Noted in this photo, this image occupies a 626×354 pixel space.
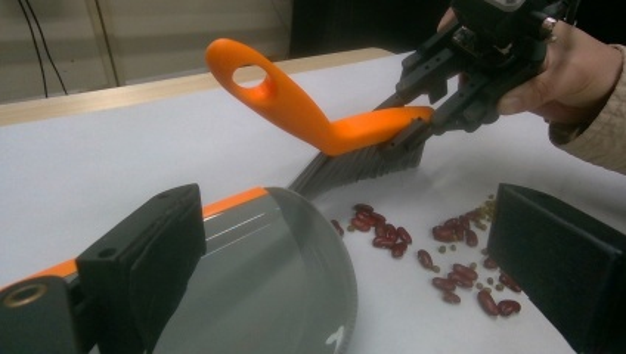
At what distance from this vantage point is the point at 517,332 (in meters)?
0.189

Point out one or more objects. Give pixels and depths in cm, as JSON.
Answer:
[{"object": "orange brush", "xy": [325, 124], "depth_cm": 19.4}]

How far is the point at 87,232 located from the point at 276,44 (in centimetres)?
167.8

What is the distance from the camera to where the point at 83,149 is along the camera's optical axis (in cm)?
27.3

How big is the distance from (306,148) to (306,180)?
0.079 meters

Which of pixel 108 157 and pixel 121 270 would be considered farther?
pixel 108 157

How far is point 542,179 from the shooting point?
1.093 ft

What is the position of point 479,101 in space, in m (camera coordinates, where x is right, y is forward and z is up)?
(0.116, 0.221, 0.052)

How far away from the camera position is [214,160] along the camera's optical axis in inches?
11.27

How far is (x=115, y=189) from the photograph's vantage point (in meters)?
0.241

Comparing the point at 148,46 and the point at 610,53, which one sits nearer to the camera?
the point at 610,53

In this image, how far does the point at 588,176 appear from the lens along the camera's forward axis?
35.3 centimetres

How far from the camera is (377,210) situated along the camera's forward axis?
0.856ft

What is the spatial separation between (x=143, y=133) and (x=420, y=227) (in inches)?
10.44

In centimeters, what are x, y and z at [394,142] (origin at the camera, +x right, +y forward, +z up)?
(6.1, 23.6, 2.5)

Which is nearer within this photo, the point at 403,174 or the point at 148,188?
the point at 148,188

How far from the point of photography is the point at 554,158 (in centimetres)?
37.6

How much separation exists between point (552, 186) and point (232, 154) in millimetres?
322
